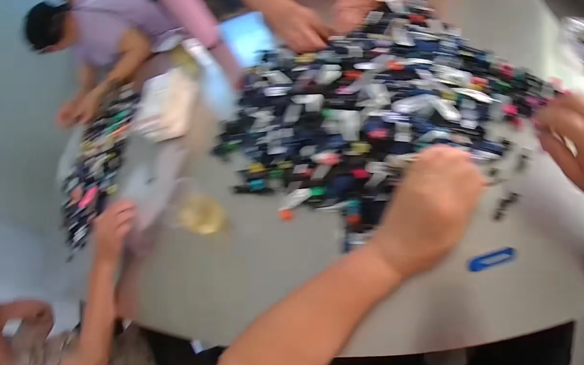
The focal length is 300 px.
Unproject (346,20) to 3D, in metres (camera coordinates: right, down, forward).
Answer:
(0.080, -0.267, 0.437)

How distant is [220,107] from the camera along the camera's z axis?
70.4 cm

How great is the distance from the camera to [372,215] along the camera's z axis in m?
0.341

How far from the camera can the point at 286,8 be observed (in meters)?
0.505

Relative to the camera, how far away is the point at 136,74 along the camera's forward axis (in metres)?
0.754

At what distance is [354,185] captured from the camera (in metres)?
0.359

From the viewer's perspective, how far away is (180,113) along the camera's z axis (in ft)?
1.785

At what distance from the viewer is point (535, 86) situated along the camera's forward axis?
0.956 feet

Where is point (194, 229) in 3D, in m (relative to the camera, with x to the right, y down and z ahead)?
(-0.149, 0.071, 0.429)

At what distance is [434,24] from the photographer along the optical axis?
39.2cm

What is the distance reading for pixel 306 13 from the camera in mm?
487
